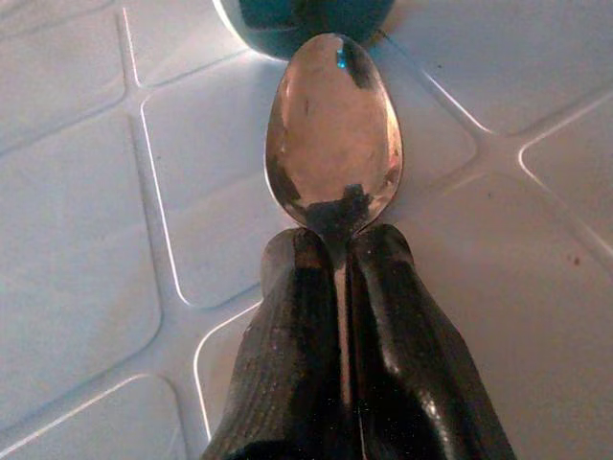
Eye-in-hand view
Depth estimate for the spoon located at x=332, y=129, please. In inches, please.
Answer:
4.2
In the actual world, the spoon located at x=332, y=129 is how far from point x=489, y=37? In inches, please.
Answer:
3.0
distance camera point x=489, y=37
In inches, please.
Answer:
5.4
For point x=352, y=97 and point x=208, y=63, whose distance to the camera is larger?
Answer:
point x=208, y=63
Estimate how far from the lens point x=250, y=30 is. In inches, please.
Answer:
4.9
Check: point x=268, y=173 nearer than 2 inches to camera? True or false?
Answer:
False.
Range to point x=174, y=418? In inches, please.
Answer:
3.5
Measure the straight-line distance from point x=208, y=63 to point x=268, y=173. In inches, please.
Answer:
2.8
